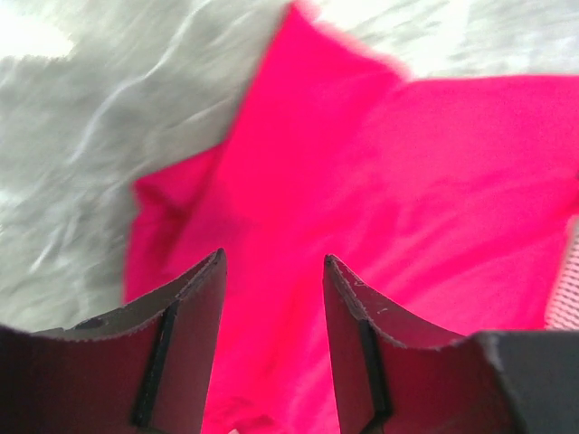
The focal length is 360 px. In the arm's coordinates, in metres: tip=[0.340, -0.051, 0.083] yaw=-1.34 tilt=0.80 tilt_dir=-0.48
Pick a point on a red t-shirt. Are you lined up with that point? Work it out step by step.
Red t-shirt: at (434, 181)
Spot straight below the gripper: (214, 220)
Gap right in the image ≈ 0.208 m
Gap up in the image ≈ 0.001 m
Image right, in the arm's axes = (cos(yaw), sin(yaw)) = (cos(-1.34), sin(-1.34)) = (0.229, -0.973)
Image up, in the arm's axes = (-sin(yaw), cos(yaw)) = (0.973, 0.229)
Move = gap right · image right + gap up · image up = 0.208 · (0.229, -0.973) + 0.001 · (0.973, 0.229) = (0.049, -0.202) m
Target = tip + move = (0.340, -0.051) + (0.049, -0.202) = (0.389, -0.253) m
Distance to move = √(0.049² + (-0.202)²) = 0.208 m
Lined up (within 0.02 m)? 0.208 ≥ 0.02, so no
